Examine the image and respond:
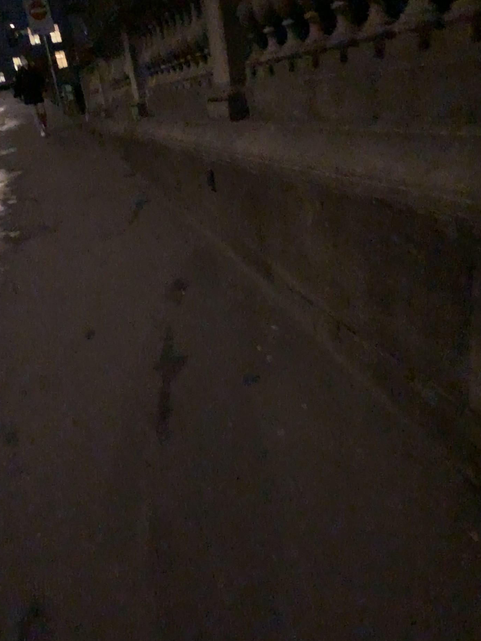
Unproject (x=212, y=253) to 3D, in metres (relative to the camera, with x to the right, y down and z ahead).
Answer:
(-0.19, -0.45, 3.69)

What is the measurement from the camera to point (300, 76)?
2527 millimetres

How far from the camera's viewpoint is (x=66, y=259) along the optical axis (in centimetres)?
407

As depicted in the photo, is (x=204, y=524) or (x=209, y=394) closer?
(x=204, y=524)

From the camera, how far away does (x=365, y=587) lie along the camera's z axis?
4.64ft

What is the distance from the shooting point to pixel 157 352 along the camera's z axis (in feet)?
8.62

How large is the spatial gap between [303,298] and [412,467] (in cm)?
103

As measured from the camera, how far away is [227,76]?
10.7ft

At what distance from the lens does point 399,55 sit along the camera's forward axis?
6.16ft

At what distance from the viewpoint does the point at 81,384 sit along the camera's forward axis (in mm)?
2466

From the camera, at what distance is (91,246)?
4.22 meters

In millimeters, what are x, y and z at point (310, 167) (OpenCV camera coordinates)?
(278, -602, 2166)

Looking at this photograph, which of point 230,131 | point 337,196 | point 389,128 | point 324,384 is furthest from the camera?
point 230,131

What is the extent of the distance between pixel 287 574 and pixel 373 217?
1110 millimetres

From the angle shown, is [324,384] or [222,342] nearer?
[324,384]

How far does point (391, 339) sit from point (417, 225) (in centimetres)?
46

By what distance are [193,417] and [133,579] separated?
691 mm

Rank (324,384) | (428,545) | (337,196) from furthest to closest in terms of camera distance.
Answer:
(324,384)
(337,196)
(428,545)

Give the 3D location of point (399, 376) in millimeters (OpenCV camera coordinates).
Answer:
(550, 193, 1917)

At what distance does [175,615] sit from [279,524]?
0.39m

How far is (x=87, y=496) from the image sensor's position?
1842 millimetres

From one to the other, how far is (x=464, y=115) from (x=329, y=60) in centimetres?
95

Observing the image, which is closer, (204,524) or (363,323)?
(204,524)
